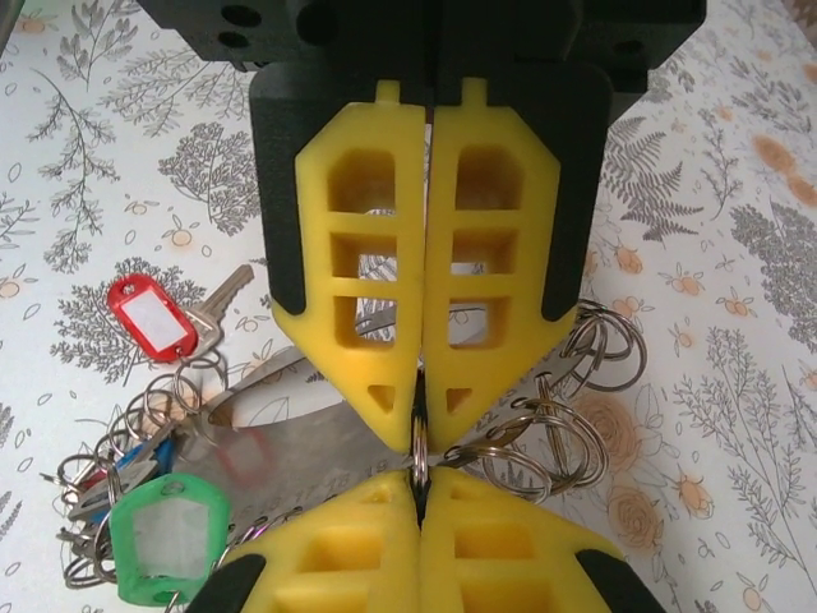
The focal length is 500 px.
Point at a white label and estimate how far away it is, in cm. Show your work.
Pixel: (146, 309)
Edge pixels: (140, 330), (167, 309)
Apparent span = sqrt((167 - 140)**2 + (330 - 309)**2) = 34 px
Real span ~ 1.4 cm
Distance = focal length * real span / apparent span = 500 * 1.4 / 34 = 20.6 cm
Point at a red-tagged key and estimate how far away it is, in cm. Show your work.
Pixel: (166, 335)
Edge pixels: (131, 335), (173, 301)
Apparent span = sqrt((173 - 131)**2 + (335 - 301)**2) = 54 px
Real span ~ 2.2 cm
Distance = focal length * real span / apparent span = 500 * 2.2 / 54 = 20.4 cm
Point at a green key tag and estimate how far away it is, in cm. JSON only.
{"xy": [169, 524], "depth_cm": 9.8}
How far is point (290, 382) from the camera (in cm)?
22.1
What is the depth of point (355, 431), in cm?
21.0
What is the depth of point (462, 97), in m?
0.072
